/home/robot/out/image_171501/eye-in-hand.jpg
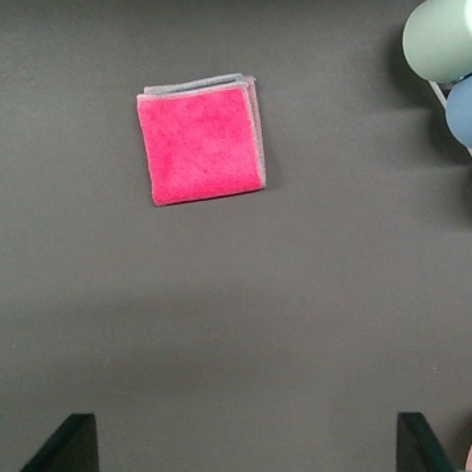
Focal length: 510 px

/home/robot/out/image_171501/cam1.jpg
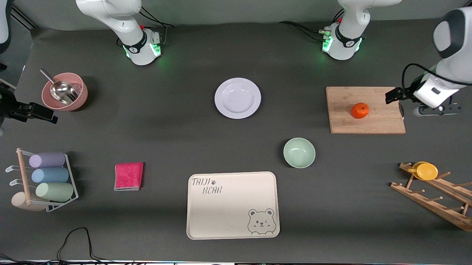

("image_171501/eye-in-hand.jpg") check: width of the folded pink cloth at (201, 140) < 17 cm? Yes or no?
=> yes
